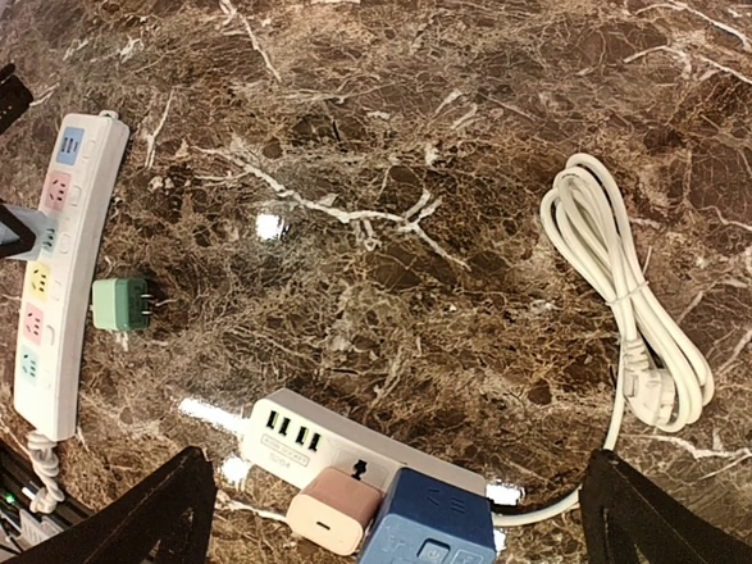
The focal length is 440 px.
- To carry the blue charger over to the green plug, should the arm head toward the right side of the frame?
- No
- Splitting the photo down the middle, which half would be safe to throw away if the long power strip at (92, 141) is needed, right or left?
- Right
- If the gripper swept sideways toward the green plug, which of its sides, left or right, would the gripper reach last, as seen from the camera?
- Left
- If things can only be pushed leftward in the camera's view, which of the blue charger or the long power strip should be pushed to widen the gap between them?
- The long power strip
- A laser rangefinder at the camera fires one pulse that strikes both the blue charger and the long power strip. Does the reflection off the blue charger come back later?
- No
